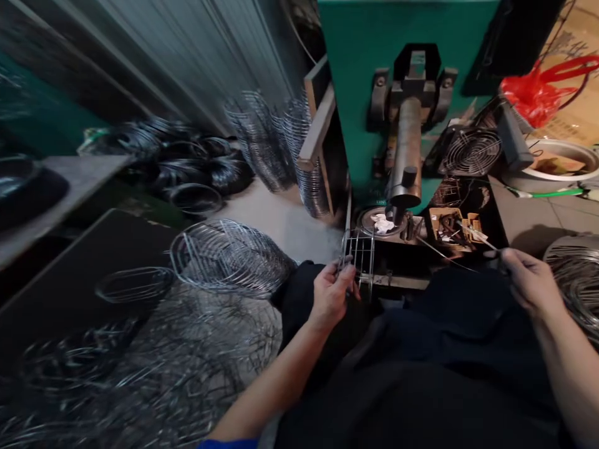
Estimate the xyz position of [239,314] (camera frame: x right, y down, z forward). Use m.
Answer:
(-0.248, 0.533, 1.019)

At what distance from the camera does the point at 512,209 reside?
1.760 ft

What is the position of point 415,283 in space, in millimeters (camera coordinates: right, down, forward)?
(463, 328, 706)

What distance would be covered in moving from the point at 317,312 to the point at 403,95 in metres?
0.53

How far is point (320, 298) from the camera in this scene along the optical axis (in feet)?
1.05

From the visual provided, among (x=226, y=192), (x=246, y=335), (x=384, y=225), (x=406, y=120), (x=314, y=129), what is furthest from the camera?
(x=226, y=192)

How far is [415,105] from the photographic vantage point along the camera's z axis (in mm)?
304

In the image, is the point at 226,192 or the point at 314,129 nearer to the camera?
the point at 314,129

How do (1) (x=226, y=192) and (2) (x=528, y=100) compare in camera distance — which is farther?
(1) (x=226, y=192)

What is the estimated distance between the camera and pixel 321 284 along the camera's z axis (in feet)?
1.09

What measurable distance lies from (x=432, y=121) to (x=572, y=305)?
2.415ft

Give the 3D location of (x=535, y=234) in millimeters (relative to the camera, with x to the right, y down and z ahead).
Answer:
(806, 49, 460)

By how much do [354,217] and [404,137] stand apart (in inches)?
26.55

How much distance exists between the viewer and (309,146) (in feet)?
1.29

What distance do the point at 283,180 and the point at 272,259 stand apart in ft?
2.91

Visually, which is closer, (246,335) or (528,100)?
(528,100)

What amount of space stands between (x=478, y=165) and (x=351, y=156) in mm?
380

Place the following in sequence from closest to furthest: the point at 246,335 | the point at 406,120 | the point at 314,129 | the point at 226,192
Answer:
1. the point at 406,120
2. the point at 314,129
3. the point at 246,335
4. the point at 226,192

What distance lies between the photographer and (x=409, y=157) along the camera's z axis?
24.7cm

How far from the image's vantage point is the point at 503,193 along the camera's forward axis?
573mm

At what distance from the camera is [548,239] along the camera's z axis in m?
0.45

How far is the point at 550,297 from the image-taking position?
0.585 feet

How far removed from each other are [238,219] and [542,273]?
1.36 metres
